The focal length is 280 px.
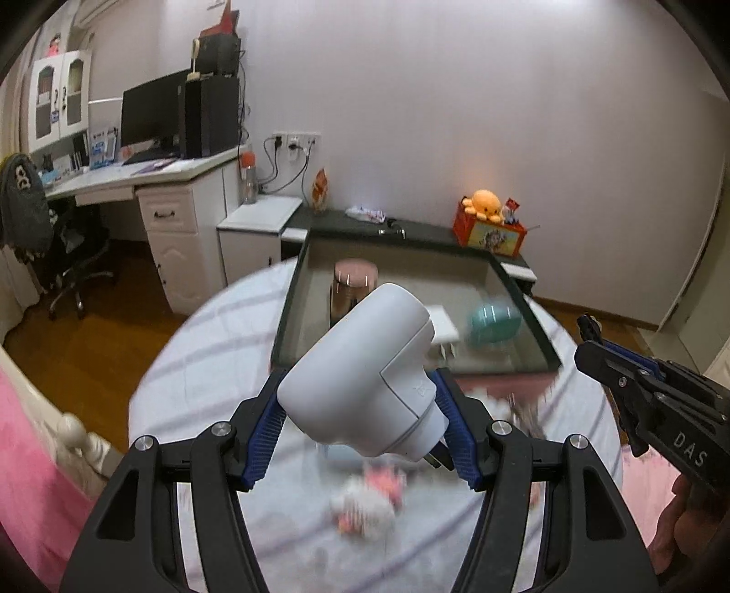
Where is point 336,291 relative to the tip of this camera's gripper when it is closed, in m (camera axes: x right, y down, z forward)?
(-0.023, -0.044, 0.163)

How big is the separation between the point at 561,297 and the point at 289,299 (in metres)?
2.046

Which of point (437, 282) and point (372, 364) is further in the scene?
point (437, 282)

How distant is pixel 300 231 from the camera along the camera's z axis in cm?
117.7

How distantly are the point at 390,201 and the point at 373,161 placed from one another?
0.747ft

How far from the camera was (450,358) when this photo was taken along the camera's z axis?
0.298 meters

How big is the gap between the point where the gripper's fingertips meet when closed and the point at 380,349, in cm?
5.2

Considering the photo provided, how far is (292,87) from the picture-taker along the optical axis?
3.373ft

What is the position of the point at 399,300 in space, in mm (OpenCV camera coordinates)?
(13, 0, 92)

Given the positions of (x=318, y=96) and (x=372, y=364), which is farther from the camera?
(x=318, y=96)

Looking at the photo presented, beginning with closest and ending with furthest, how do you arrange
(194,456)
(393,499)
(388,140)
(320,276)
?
(194,456)
(393,499)
(320,276)
(388,140)

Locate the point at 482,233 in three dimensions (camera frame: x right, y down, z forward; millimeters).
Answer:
(581, -312, 1206)

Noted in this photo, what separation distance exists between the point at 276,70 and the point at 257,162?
509mm

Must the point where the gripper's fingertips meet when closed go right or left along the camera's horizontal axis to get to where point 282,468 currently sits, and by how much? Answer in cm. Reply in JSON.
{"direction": "left", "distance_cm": 6.0}

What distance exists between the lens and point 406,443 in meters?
0.081

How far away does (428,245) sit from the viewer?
0.403 metres

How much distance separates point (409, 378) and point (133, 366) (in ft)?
4.509

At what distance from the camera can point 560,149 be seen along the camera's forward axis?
1056 mm

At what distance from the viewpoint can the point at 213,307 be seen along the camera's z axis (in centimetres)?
31.9

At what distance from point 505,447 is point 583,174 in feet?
5.902

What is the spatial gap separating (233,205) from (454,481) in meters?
1.375

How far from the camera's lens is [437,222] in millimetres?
1425

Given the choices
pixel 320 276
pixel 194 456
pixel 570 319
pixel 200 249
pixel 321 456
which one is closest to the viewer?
pixel 194 456

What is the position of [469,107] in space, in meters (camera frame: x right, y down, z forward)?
(0.526, -0.913, 1.029)

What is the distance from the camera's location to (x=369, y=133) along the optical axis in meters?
1.170

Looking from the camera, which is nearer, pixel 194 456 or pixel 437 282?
pixel 194 456

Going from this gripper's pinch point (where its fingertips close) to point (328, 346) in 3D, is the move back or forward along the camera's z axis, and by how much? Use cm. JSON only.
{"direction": "back", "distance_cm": 4.5}
